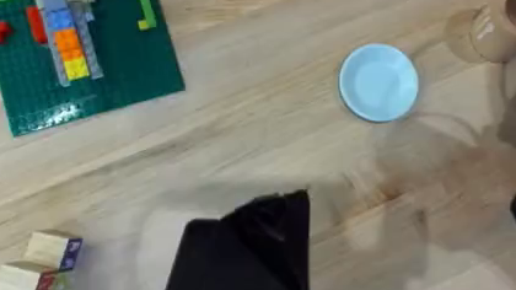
Query: Jaw opening for the light blue plate? Answer in centimetres. No need to be exact. Spell it out.
Result: eight centimetres
Query: Checking: how far is the light blue plate from my camera right now? Answer in centimetres. No need to be exact. Spell it out.
Result: forty-five centimetres
